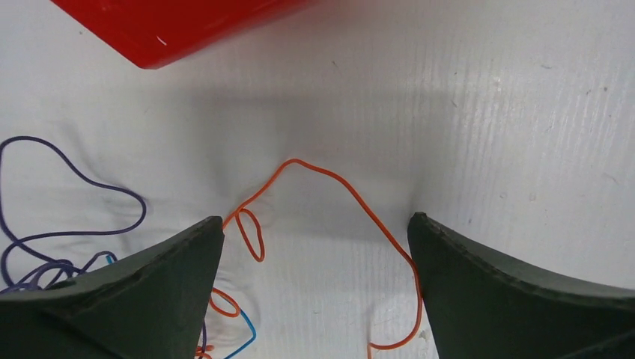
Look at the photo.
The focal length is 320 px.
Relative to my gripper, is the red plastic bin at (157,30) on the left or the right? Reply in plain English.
I'm going with left.
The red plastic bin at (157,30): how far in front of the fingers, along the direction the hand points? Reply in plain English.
Close to 2.3 centimeters.
